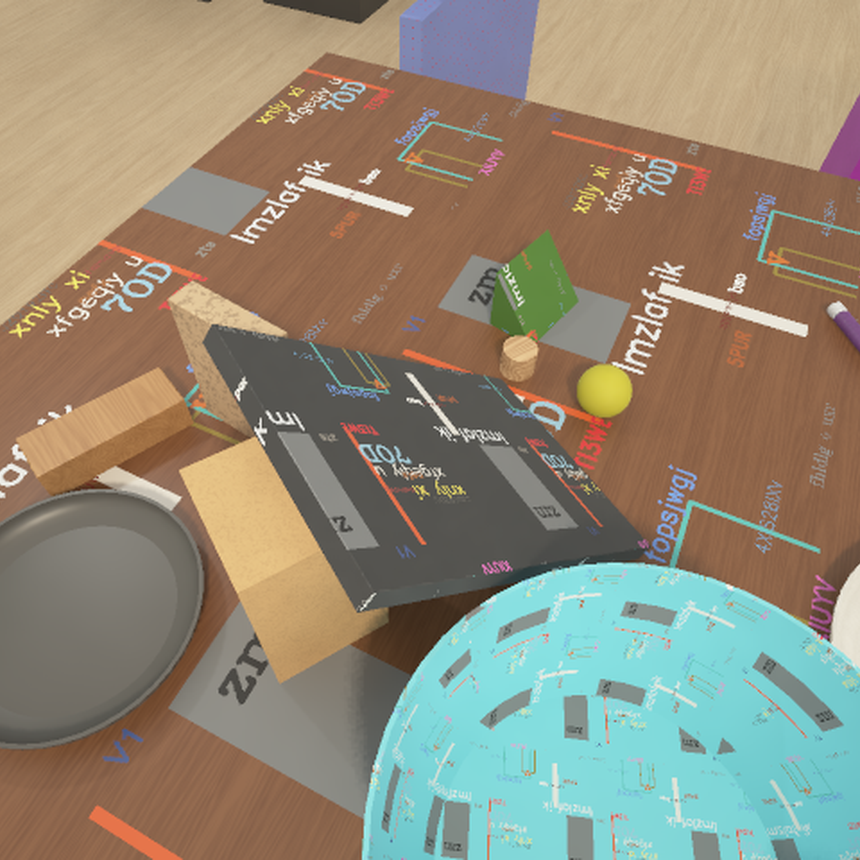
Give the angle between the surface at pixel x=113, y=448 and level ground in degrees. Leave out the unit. 89
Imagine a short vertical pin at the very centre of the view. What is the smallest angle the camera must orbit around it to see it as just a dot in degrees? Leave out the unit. 37
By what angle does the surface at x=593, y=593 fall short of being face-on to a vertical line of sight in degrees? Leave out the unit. 82
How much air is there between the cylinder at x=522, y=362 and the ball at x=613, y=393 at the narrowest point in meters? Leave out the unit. 0.038
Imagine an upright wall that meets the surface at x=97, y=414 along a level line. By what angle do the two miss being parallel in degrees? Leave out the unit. 90
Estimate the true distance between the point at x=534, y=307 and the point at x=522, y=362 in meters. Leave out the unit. 0.067
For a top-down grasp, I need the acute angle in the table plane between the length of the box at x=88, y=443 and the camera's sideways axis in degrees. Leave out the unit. 39
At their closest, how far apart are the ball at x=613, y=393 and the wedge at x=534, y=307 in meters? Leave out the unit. 0.061
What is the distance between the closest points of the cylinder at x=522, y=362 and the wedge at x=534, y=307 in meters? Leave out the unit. 0.014
